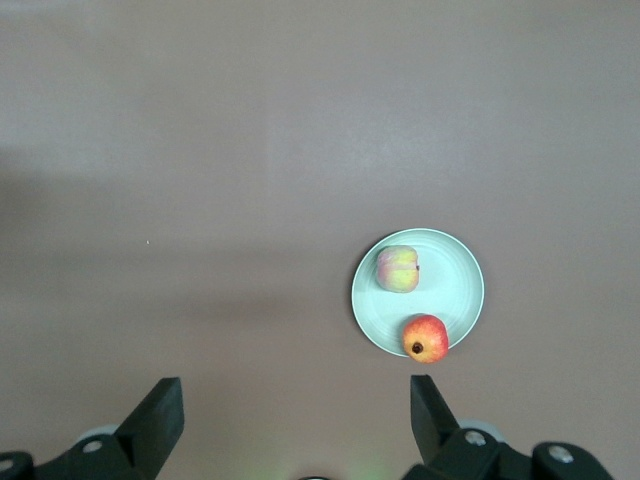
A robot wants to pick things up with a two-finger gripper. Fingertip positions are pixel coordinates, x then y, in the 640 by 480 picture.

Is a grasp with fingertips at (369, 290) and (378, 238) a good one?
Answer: No

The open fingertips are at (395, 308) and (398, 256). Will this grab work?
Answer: No

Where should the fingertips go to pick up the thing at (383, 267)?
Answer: [[371, 269], [422, 268]]

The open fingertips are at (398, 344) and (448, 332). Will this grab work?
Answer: Yes

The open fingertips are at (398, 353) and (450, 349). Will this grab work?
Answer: Yes

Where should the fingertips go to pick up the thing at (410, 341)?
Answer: [[401, 351], [447, 323]]

